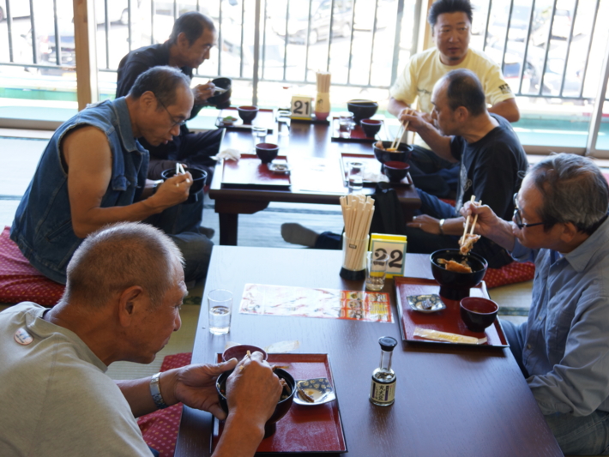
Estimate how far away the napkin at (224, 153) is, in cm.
328.6
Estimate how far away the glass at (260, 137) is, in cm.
348.5
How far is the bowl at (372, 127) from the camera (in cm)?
362.9
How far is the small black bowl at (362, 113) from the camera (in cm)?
383.6
